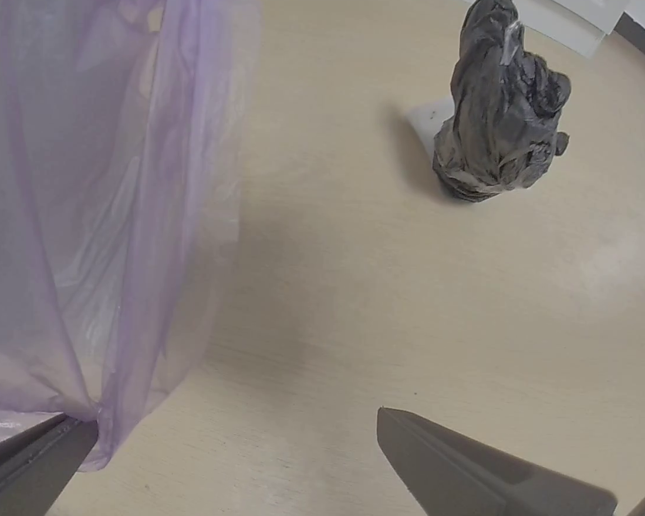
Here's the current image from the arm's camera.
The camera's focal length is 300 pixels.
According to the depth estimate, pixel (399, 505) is 18.7 centimeters from the camera.
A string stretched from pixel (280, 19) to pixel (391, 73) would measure 19.2 centimeters.
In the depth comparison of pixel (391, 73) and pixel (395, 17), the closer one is pixel (391, 73).
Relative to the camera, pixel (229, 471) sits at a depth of 17.7 centimeters.
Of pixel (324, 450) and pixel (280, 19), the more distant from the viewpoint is pixel (280, 19).
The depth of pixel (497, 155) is 19.2 centimeters.
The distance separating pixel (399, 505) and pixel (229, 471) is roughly 12.5 centimeters.
